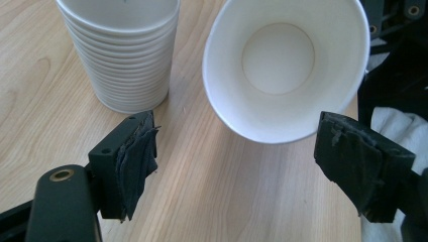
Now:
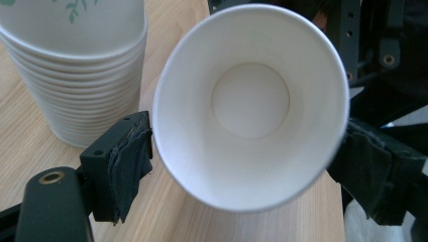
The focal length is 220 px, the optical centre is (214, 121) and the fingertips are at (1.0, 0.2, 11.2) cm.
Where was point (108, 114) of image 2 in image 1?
[148, 81]
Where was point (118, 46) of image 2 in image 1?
[157, 20]
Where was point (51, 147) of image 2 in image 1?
[100, 113]
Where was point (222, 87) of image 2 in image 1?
[252, 48]
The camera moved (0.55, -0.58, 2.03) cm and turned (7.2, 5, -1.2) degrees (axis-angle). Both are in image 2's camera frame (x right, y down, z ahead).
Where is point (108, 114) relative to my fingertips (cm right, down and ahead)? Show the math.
In image 1: (148, 81)
Lens distortion: small
Corrected for the turn = (148, 81) rotated by (-7.2, -5, 1.2) degrees = (128, 107)
Parallax in x = 128 - 108 = 20 px
Pixels from centre = 128 - 214 = -86 px
Depth = (focal length × move right - pixels from centre × move ahead) / parallax = (220 × 0.55 - (-86) × 2.03) / 20 = (121 - (-174.58)) / 20 = 295.58 / 20 = 14.8 cm
Right of the camera = (x - centre x) × depth / focal length = (108 - 214) × 14.8 / 220 = -7.1 cm
Down from the camera = (y - centre y) × depth / focal length = (114 - 121) × 14.8 / 220 = -0.5 cm
Offset = (right, down, depth) - fingertips = (-7.1, -0.5, 14.8) - (1.0, 0.2, 11.2) = (-8.1, -0.7, 3.6) cm
Between the fingers? no
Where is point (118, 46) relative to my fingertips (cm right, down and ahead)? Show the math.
In image 1: (157, 20)
Lens distortion: small
Corrected for the turn = (157, 20) rotated by (-7.2, -5, 1.2) degrees = (141, 48)
Parallax in x = 141 - 118 = 23 px
Pixels from centre = 141 - 214 = -73 px
Depth = (focal length × move right - pixels from centre × move ahead) / parallax = (220 × 0.55 - (-73) × 2.03) / 23 = (121 - (-148.19)) / 23 = 269.19 / 23 = 11.7 cm
Right of the camera = (x - centre x) × depth / focal length = (118 - 214) × 11.7 / 220 = -5.1 cm
Down from the camera = (y - centre y) × depth / focal length = (46 - 121) × 11.7 / 220 = -4.0 cm
Offset = (right, down, depth) - fingertips = (-5.1, -4.0, 11.7) - (1.0, 0.2, 11.2) = (-6.1, -4.2, 0.5) cm
Between the fingers? no
